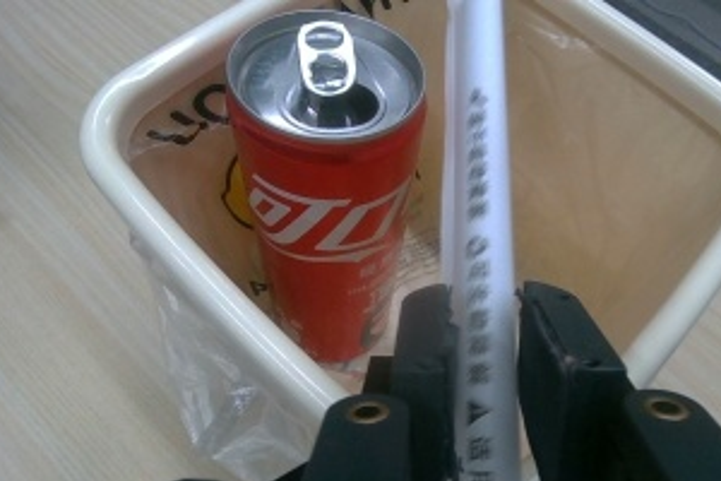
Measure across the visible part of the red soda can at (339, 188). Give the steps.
Physical span ≈ 4.9 cm
Edge pixels: (246, 188), (409, 188)
Span in pixels = 409 - 246 = 163 px
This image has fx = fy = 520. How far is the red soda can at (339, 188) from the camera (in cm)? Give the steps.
Distance from the camera = focal length * physical span / span in pixels = 520 * 4.9 / 163 = 15.6 cm
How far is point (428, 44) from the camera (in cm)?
22.2
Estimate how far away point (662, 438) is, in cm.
6.4
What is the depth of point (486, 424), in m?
0.090
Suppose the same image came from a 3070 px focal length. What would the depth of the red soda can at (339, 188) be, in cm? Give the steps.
Distance from the camera = focal length * physical span / span in pixels = 3070 * 4.9 / 163 = 92.3 cm
